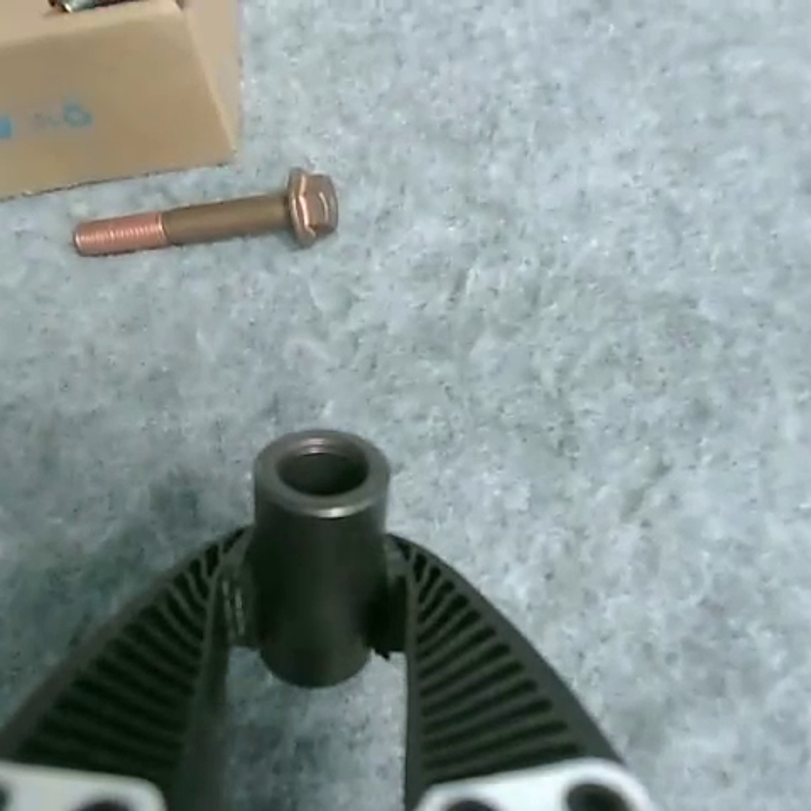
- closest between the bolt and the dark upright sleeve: The dark upright sleeve.
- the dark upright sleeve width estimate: 2 centimetres.
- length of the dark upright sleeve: 4 centimetres.
